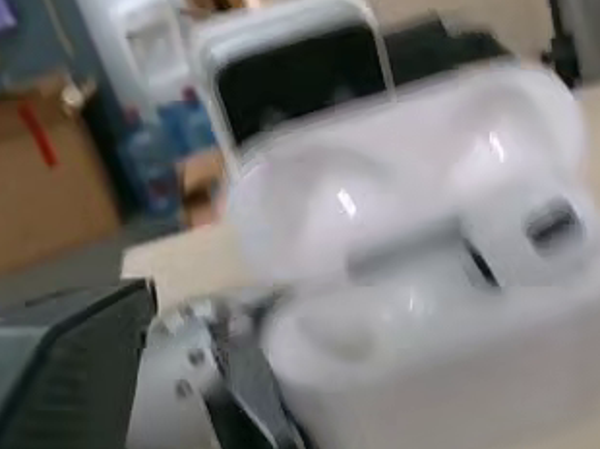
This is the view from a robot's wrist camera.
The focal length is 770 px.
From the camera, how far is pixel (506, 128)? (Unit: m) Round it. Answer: Around 0.12 m.
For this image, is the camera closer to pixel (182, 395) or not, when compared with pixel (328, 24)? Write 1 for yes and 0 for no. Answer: 0
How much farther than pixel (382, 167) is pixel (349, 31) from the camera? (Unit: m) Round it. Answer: Around 0.06 m.
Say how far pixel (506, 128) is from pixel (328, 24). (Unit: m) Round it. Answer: Around 0.08 m.
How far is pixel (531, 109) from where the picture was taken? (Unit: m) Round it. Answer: Around 0.12 m.
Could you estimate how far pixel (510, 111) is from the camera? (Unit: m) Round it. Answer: Around 0.12 m.
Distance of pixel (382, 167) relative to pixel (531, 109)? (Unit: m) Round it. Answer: Around 0.03 m.
